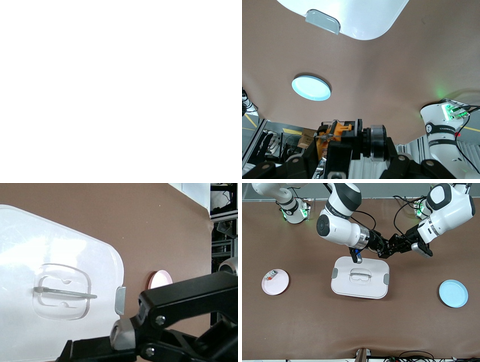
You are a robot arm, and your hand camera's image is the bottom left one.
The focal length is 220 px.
Prompt: Depth of point (x=185, y=250) from the viewer? No need to be exact.
Response: 43 in

Prompt: Work out whether point (x=57, y=269) or point (x=55, y=208) is the more distant one.
Response: Point (x=55, y=208)

Prompt: What's the 3D distance point (x=50, y=248) to point (x=21, y=214)? No need to be exact.
Response: 3 in

Prompt: Point (x=57, y=269) from point (x=59, y=254), distance? No need to be exact.
Response: 1 in

Prompt: In this picture, how far from the camera is point (x=59, y=254)? No need to be exact.
Response: 15 in

